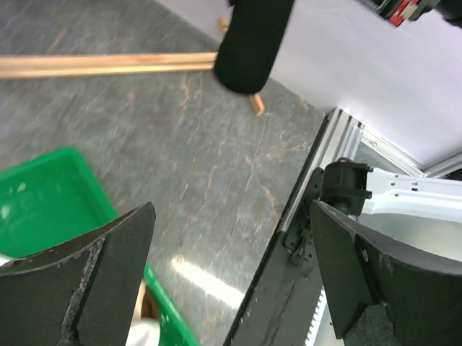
Which direction, left or right, would a camera pan that heads toward the green tray at (53, 201)? -> Left
Which direction, left or right, would you tug the green tray at (53, 201) to get it nearer the middle of the image? -> Right
